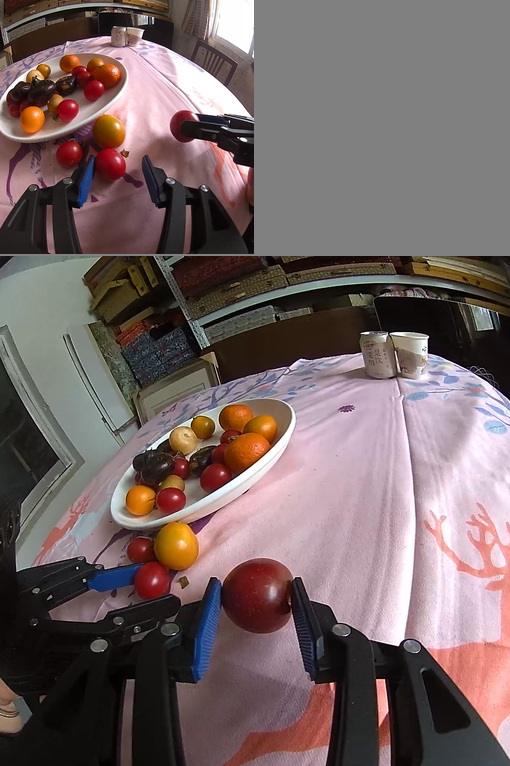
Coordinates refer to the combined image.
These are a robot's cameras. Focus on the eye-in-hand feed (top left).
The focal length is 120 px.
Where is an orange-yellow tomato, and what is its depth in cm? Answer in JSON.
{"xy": [108, 130], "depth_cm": 12.1}
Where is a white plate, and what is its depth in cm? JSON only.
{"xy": [118, 93], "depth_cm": 14.7}
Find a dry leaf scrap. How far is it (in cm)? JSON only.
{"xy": [125, 152], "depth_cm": 14.0}
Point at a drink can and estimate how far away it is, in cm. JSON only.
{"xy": [119, 36], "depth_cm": 37.2}
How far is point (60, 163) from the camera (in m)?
0.11
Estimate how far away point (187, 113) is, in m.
0.12
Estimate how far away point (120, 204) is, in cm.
10.4
